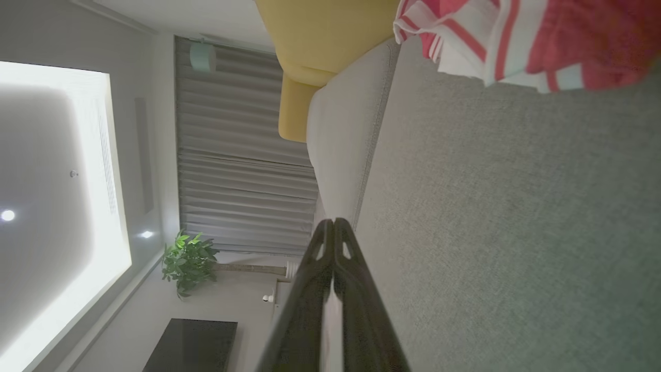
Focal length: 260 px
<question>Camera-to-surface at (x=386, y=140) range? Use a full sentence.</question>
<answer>The camera is separated from the surface at (x=386, y=140) by 0.34 m.</answer>
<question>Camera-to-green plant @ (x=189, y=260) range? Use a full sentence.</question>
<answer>The camera is separated from the green plant @ (x=189, y=260) by 3.09 m.</answer>
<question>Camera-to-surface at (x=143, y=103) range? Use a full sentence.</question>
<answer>The camera is separated from the surface at (x=143, y=103) by 2.98 m.</answer>
